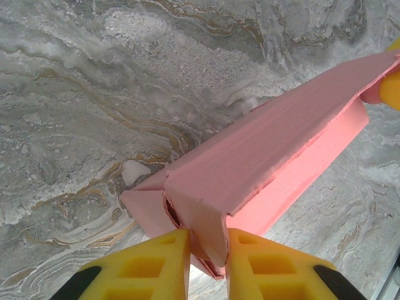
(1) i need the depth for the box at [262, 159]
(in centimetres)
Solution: roughly 8.4cm
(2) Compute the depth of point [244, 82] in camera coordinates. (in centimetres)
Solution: roughly 25.3cm
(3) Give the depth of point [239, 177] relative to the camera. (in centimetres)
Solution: roughly 8.0cm
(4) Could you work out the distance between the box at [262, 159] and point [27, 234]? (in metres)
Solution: roughly 0.158m
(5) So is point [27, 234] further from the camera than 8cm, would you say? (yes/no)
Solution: yes
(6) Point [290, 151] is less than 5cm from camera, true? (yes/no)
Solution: no
